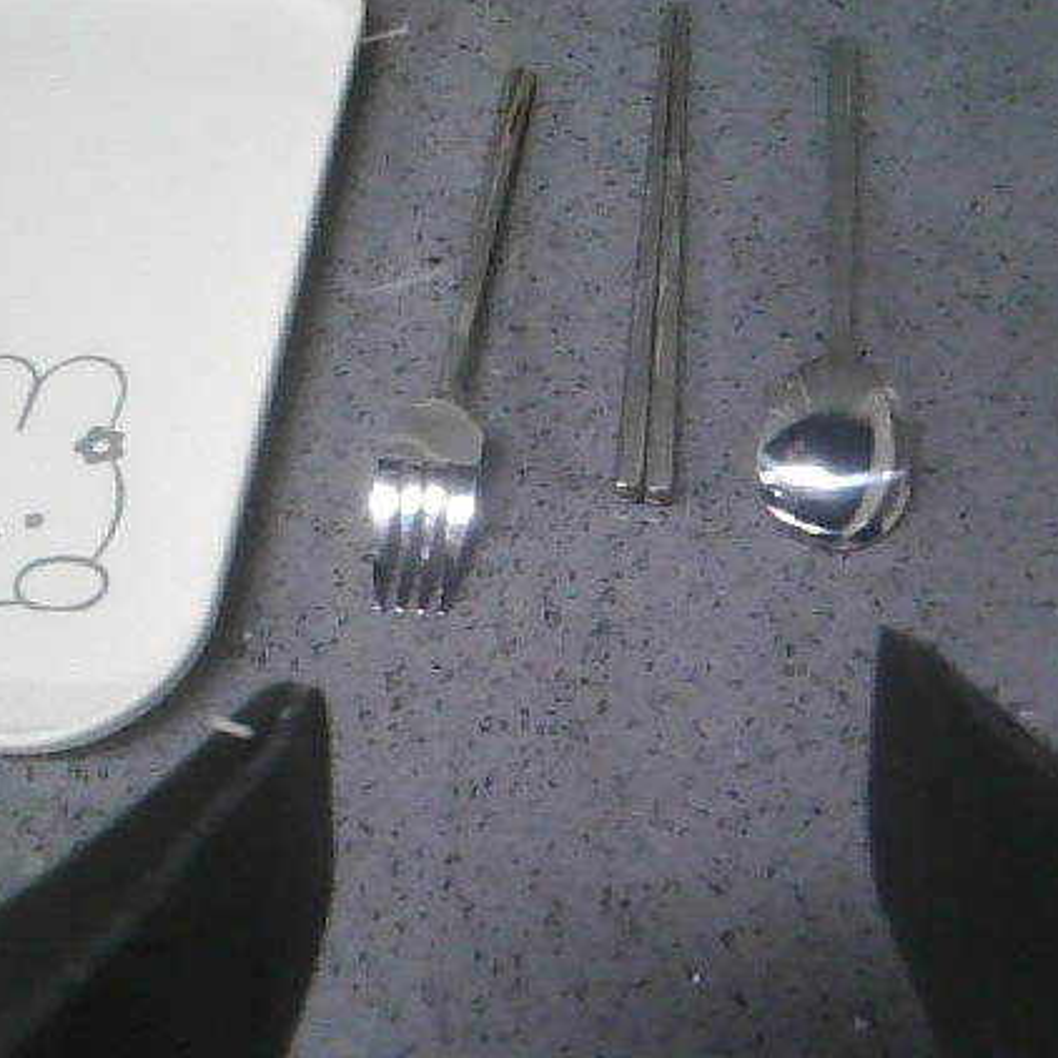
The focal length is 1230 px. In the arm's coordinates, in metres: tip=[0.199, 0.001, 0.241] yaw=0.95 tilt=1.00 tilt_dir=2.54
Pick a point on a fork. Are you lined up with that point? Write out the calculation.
Fork: at (447, 419)
Going straight down, the gripper lands at: (638, 1048)
Offset right in the picture ~ -0.042 m
Offset up in the picture ~ 0.137 m
Picture right, in the arm's axes = (cos(yaw), sin(yaw)) = (cos(0.95), sin(0.95)) = (0.582, 0.813)
Picture up, in the arm's axes = (-sin(yaw), cos(yaw)) = (-0.813, 0.582)
Move = offset right * picture right + offset up * picture up = -0.042 * (0.582, 0.813) + 0.137 * (-0.813, 0.582) = (-0.136, 0.046) m
Target = tip + move = (0.199, 0.001) + (-0.136, 0.046) = (0.063, 0.047) m
Distance to move = sqrt((-0.136)**2 + 0.046**2) = 0.144 m
Lined up (within 0.02 m)? 0.144 >= 0.02, so no
